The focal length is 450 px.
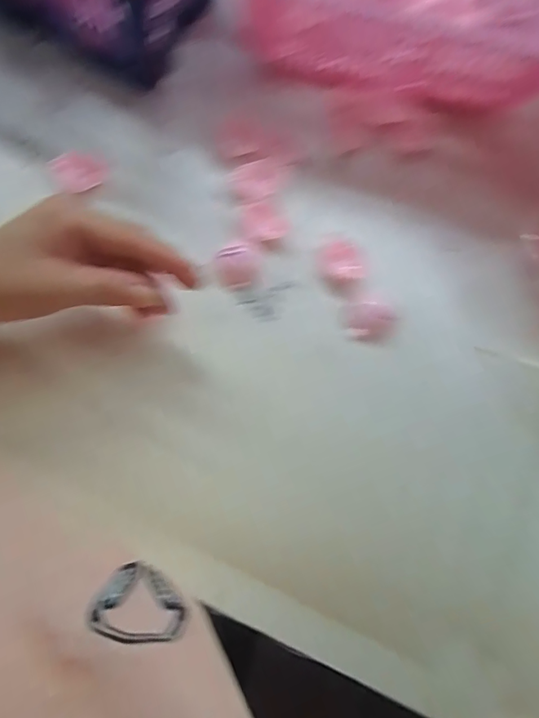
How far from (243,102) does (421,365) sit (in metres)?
0.244

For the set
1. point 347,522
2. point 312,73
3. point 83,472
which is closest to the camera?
point 83,472

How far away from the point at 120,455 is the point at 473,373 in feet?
0.842

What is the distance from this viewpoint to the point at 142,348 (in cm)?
30.6

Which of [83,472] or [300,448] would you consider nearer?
[83,472]

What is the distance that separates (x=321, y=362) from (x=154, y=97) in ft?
0.824

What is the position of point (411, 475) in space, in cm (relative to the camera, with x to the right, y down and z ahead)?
(9.6, 7.9, 32.6)

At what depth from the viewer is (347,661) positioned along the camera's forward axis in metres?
0.295

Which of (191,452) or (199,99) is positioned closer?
(191,452)

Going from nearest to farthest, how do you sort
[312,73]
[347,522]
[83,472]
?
[83,472], [347,522], [312,73]

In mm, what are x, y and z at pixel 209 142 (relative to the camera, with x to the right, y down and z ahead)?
(-48, -168, 332)

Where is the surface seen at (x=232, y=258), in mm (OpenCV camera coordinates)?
(-28, -72, 314)

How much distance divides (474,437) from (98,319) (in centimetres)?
27.9

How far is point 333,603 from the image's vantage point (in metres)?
0.301

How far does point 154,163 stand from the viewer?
332 millimetres

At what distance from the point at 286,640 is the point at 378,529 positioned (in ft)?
0.297

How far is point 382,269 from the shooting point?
1.091 ft

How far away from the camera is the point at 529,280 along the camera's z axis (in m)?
0.349

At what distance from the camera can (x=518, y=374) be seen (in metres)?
0.345

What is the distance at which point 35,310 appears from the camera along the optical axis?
0.231 metres

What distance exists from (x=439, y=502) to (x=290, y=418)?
115 millimetres

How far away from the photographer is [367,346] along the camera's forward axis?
33.3 cm

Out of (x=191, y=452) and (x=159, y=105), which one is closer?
(x=191, y=452)
